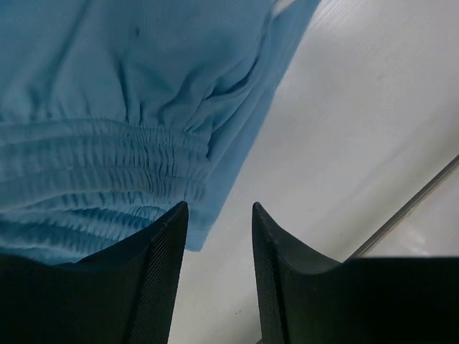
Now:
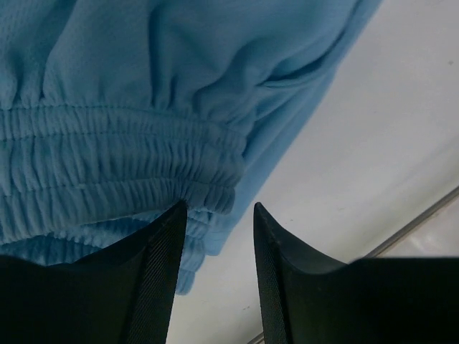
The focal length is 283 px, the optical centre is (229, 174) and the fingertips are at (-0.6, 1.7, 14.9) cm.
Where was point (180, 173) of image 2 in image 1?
[159, 170]
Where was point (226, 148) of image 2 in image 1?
[191, 150]
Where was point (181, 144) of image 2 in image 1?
[155, 148]
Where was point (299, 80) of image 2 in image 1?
[235, 93]
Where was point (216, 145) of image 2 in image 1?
[183, 148]
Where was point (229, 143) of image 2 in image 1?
[192, 146]
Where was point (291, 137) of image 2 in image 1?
[252, 142]
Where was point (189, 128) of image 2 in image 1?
[158, 136]
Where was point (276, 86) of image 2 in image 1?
[220, 99]
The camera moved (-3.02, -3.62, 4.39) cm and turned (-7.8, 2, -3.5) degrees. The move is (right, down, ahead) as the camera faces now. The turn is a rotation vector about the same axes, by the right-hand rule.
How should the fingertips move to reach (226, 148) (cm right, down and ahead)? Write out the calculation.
Same point in image 1: (191, 150)
Lens distortion: small
Corrected for the turn = (191, 150) rotated by (7.8, -2, 3.5) degrees = (183, 108)
Shift in x = 183 - 226 = -43 px
Pixels from centre = 183 - 229 = -46 px
Depth = (focal length · move right - pixels from centre · move ahead) / shift = (283 · (-3.02) - (-46) · 4.39) / (-43) = (-854.66 - (-201.94)) / (-43) = -652.72 / (-43) = 15.2 cm
Right of the camera = (x - centre x) · depth / focal length = (226 - 229) · 15.2 / 283 = -0.2 cm
Down from the camera = (y - centre y) · depth / focal length = (148 - 174) · 15.2 / 283 = -1.4 cm
From the fingertips = (right, down, depth) - fingertips = (-0.2, -1.4, 15.2) - (-0.6, 1.7, 14.9) = (0.4, -3.1, 0.3) cm
Between the fingers? no
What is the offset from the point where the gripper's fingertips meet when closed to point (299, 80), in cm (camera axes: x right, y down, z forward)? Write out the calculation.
Same point in image 1: (235, 93)
Lens distortion: small
Corrected for the turn = (235, 93) rotated by (7.8, -2, 3.5) degrees = (232, 50)
Shift in x = 232 - 299 = -67 px
Pixels from centre = 232 - 229 = 3 px
Depth = (focal length · move right - pixels from centre · move ahead) / shift = (283 · (-3.02) - 3 · 4.39) / (-67) = (-854.66 - 13.17) / (-67) = -867.83 / (-67) = 13.0 cm
Right of the camera = (x - centre x) · depth / focal length = (299 - 229) · 13.0 / 283 = 3.2 cm
Down from the camera = (y - centre y) · depth / focal length = (80 - 174) · 13.0 / 283 = -4.3 cm
From the fingertips = (right, down, depth) - fingertips = (3.2, -4.3, 13.0) - (-0.6, 1.7, 14.9) = (3.8, -6.0, -1.9) cm
Between the fingers? no
